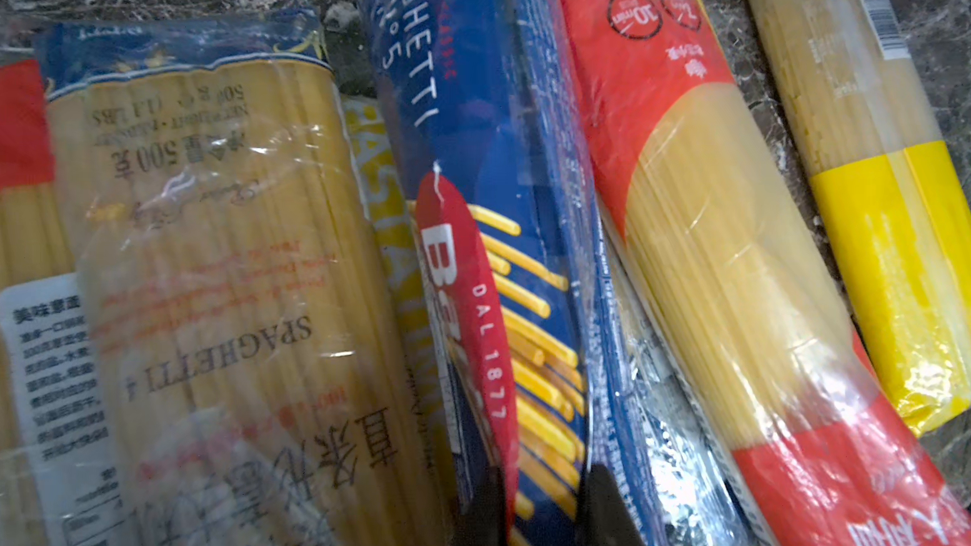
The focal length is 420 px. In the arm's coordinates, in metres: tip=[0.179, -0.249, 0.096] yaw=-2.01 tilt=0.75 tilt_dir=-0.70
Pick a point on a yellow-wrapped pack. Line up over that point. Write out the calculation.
Yellow-wrapped pack: at (925, 295)
Spot straight below the gripper: (541, 490)
Error right in the picture ≈ 0.209 m
Error up in the picture ≈ 0.055 m
Picture right, in the arm's axes = (cos(yaw), sin(yaw)) = (cos(-2.01), sin(-2.01)) = (-0.425, -0.905)
Picture up, in the arm's axes = (-sin(yaw), cos(yaw)) = (0.905, -0.425)
Move = error right * picture right + error up * picture up = 0.209 * (-0.425, -0.905) + 0.055 * (0.905, -0.425) = (-0.039, -0.213) m
Target = tip + move = (0.179, -0.249) + (-0.039, -0.213) = (0.140, -0.462) m
Distance to move = sqrt((-0.039)^2 + (-0.213)^2) = 0.217 m
Lined up before moving (within 0.02 m)? 0.217 >= 0.02, so no
